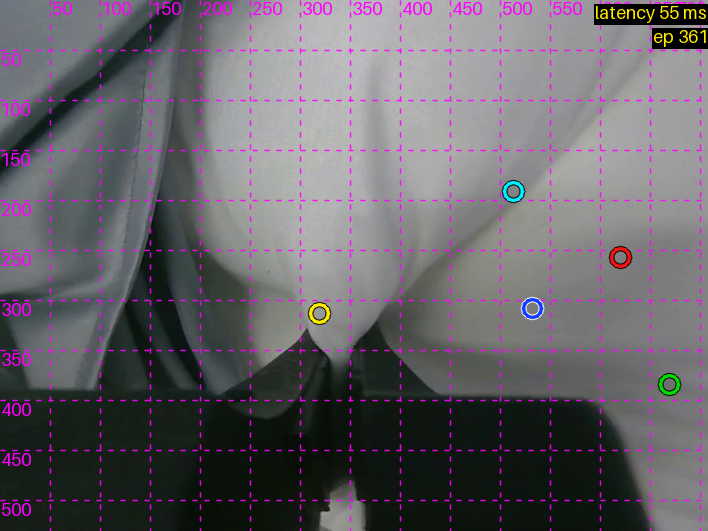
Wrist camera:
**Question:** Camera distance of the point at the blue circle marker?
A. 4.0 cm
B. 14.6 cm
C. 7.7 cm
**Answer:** B

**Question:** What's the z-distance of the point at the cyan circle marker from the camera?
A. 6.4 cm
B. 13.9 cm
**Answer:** B

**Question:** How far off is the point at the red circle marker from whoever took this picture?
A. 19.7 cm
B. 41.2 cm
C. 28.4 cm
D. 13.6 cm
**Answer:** D

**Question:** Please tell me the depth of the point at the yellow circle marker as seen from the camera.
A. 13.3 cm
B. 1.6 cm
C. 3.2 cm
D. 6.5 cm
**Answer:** A

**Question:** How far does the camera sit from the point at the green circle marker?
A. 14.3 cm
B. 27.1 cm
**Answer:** A

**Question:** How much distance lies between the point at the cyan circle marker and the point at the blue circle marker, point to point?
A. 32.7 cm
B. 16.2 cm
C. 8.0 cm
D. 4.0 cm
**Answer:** D

